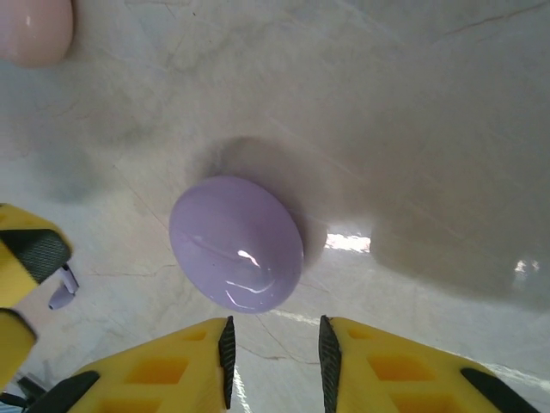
**Question:** If the earbud seen at (64, 288) were pushed a little toward the right edge of the frame, would it get farther from the centre?
**Answer:** no

**Question:** Which side of the gripper, from the camera's view, would an incorrect description put the earbud seen at (64, 288) on, left or right?
**Answer:** right

